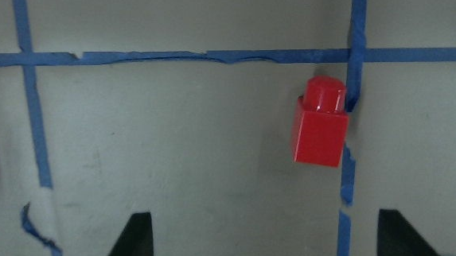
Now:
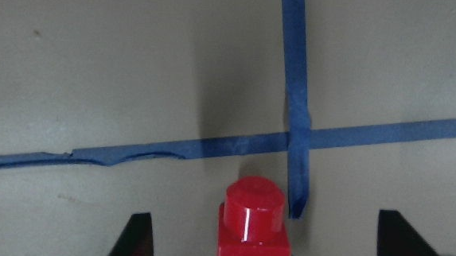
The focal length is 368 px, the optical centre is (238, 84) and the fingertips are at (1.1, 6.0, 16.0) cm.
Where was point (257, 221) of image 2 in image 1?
[327, 98]
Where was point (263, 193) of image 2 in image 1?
[332, 83]
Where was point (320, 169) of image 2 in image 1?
[369, 77]
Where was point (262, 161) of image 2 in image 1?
[329, 68]
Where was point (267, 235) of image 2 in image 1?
[333, 108]
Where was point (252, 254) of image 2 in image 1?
[323, 118]
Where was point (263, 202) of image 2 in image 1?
[333, 85]
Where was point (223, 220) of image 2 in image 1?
[302, 101]
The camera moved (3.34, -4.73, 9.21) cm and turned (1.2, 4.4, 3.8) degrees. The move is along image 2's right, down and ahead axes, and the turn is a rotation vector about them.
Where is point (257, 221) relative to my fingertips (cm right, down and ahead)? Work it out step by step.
Same point in image 1: (327, 98)
Lens distortion: small
With the camera's turn undone = (327, 98) rotated by (-1.2, -4.4, -3.8) degrees = (299, 101)
Parallax in y = 101 - 221 = -120 px
Pixels from centre = 101 - 84 = 17 px
Depth = (focal length · move down - pixels from centre · move ahead) / parallax = (368 · (-4.73) - 17 · 9.21) / (-120) = (-1740.64 - 156.57) / (-120) = -1897.21 / (-120) = 15.8 cm
Right of the camera = (x - centre x) · depth / focal length = (257 - 238) · 15.8 / 368 = 0.8 cm
Down from the camera = (y - centre y) · depth / focal length = (221 - 84) · 15.8 / 368 = 5.9 cm
From the fingertips = (right, down, depth) - fingertips = (0.8, 5.9, 15.8) - (1.1, 6.0, 16.0) = (-0.3, -0.1, -0.2) cm
Would the fingertips close on that exact spot? yes
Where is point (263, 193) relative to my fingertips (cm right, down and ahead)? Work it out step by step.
Same point in image 1: (332, 83)
Lens distortion: small
With the camera's turn undone = (332, 83) rotated by (-1.2, -4.4, -3.8) degrees = (302, 85)
Parallax in y = 85 - 193 = -108 px
Pixels from centre = 85 - 84 = 1 px
Depth = (focal length · move down - pixels from centre · move ahead) / parallax = (368 · (-4.73) - 1 · 9.21) / (-108) = (-1740.64 - 9.21) / (-108) = -1749.85 / (-108) = 16.2 cm
Right of the camera = (x - centre x) · depth / focal length = (263 - 238) · 16.2 / 368 = 1.1 cm
Down from the camera = (y - centre y) · depth / focal length = (193 - 84) · 16.2 / 368 = 4.8 cm
From the fingertips = (right, down, depth) - fingertips = (1.1, 4.8, 16.2) - (1.1, 6.0, 16.0) = (0.0, -1.2, 0.2) cm
Would the fingertips close on that exact spot? maybe
